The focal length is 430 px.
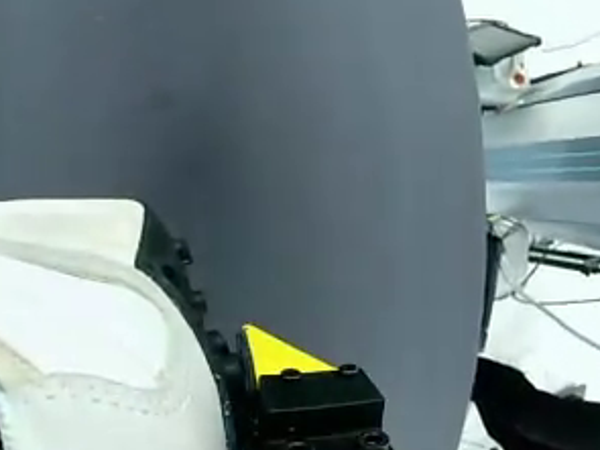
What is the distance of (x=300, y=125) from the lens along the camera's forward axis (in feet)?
1.374

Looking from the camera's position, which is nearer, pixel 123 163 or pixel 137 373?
pixel 137 373

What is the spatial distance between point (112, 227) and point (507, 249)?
1.200m

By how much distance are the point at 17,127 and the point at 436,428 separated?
2.066 ft

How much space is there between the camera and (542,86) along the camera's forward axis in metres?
0.794

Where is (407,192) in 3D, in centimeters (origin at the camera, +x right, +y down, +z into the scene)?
(12.2, -3.3, 47.2)

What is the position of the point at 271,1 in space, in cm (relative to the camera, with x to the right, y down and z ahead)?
(-2.2, -22.6, 39.6)

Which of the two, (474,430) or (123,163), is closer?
(123,163)

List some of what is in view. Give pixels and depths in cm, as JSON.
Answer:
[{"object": "shoe", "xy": [25, 318], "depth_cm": 5.8}]

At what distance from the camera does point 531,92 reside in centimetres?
82.1

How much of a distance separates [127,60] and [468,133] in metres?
0.402

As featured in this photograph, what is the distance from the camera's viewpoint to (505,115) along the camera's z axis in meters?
0.859

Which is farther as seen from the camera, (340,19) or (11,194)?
(340,19)

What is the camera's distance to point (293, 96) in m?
0.414

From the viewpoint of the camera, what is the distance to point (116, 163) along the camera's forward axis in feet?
1.182

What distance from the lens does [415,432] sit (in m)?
0.528

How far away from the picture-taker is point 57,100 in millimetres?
334

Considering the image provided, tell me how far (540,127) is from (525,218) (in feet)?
0.712
